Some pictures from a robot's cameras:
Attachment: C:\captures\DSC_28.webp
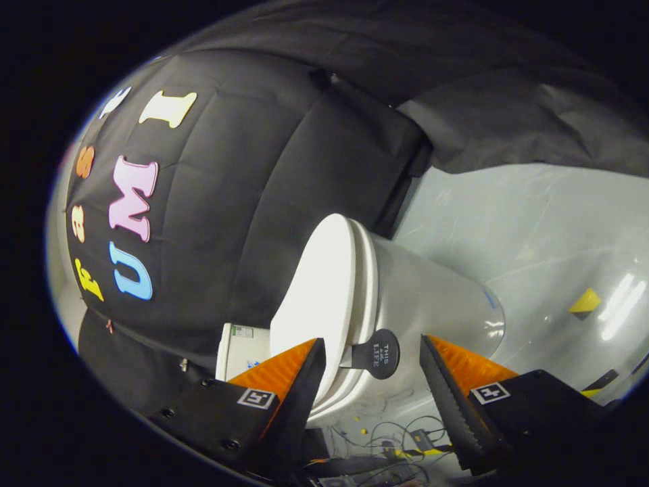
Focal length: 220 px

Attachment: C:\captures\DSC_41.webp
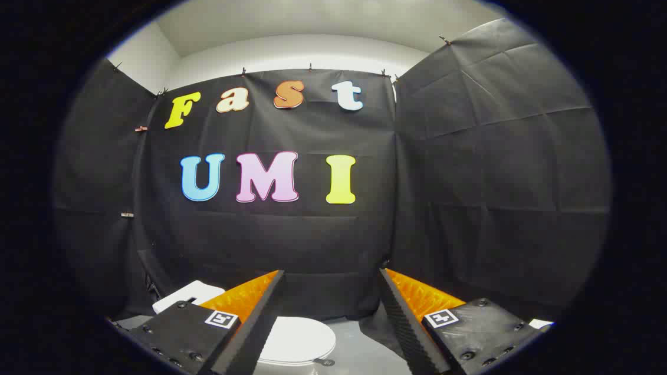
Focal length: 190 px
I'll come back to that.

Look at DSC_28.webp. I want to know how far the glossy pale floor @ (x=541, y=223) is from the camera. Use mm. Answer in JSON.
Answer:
{"estimate_mm": 386}
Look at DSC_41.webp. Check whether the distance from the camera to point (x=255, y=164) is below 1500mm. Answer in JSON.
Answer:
{"estimate": true}
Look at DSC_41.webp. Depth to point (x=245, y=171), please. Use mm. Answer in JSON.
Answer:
{"estimate_mm": 1037}
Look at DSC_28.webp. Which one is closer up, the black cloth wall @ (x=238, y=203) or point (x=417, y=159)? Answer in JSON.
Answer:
{"estimate": "black cloth wall @ (x=238, y=203)"}
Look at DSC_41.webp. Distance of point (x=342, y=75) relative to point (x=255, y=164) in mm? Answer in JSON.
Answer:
{"estimate_mm": 940}
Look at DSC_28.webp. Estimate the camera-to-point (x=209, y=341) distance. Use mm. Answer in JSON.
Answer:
{"estimate_mm": 1047}
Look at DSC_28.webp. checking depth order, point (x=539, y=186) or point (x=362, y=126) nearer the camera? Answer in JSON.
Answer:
{"estimate": "point (x=539, y=186)"}
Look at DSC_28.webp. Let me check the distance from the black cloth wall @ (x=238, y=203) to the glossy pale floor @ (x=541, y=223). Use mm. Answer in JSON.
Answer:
{"estimate_mm": 1067}
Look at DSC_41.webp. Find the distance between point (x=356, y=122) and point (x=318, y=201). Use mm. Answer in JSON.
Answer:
{"estimate_mm": 611}
